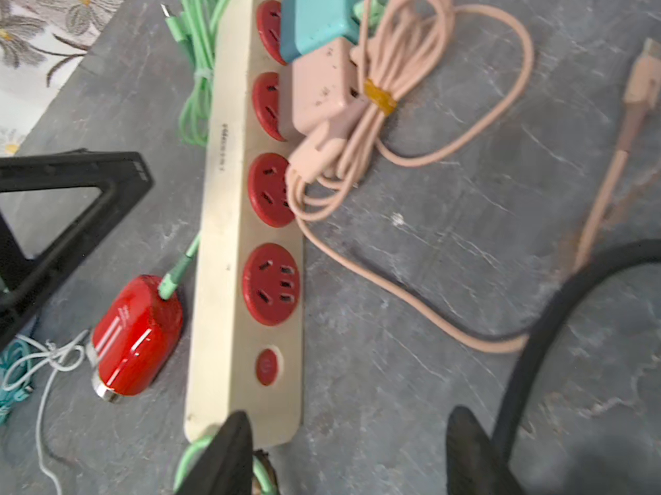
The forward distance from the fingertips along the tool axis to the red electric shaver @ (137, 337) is 0.143 meters.
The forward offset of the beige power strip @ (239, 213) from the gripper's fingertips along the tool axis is 0.117 meters.
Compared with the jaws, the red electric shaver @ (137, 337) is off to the left.
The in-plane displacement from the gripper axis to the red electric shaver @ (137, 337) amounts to 0.127 meters to the left and 0.112 meters down.
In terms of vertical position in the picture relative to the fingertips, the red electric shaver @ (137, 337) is further up.
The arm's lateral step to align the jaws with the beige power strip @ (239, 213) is 0.048 meters to the left.
